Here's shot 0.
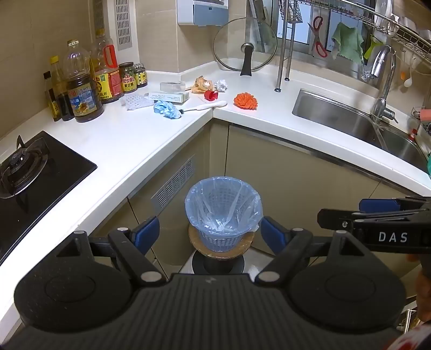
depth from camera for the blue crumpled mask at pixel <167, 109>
roughly 56.0 cm
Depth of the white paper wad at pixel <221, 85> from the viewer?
roughly 70.1 cm
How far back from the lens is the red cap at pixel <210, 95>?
roughly 64.5 cm
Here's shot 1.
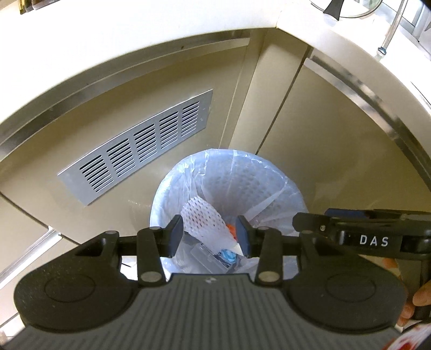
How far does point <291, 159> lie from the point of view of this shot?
roughly 36.6 cm
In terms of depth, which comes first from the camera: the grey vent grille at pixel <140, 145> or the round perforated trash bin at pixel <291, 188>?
the grey vent grille
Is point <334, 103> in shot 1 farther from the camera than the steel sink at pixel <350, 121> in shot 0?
nope
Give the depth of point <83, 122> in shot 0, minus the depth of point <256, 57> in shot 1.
27.9 cm
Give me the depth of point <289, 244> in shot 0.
roughly 8.2 cm
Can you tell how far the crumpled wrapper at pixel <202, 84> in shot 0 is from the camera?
roughly 68.6 cm
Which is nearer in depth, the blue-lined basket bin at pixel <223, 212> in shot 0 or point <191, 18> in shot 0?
point <191, 18> in shot 0
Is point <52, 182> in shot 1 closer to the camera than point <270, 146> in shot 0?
yep
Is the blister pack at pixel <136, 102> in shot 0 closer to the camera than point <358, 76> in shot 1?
nope
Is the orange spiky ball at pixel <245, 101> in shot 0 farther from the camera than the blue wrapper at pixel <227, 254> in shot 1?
yep
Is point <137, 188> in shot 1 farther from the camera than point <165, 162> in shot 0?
nope
